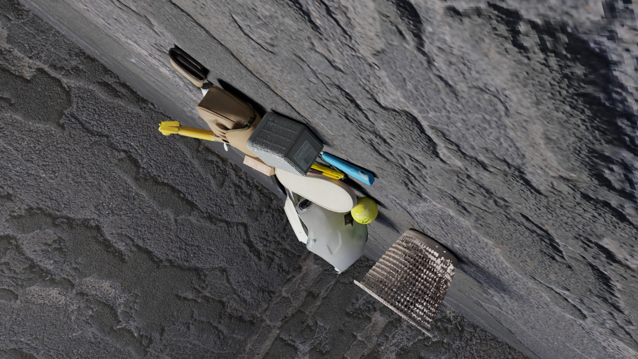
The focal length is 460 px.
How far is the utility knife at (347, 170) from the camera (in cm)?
91.5
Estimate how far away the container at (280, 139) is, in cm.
89.8
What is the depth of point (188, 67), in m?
0.971
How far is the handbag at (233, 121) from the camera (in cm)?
102.8
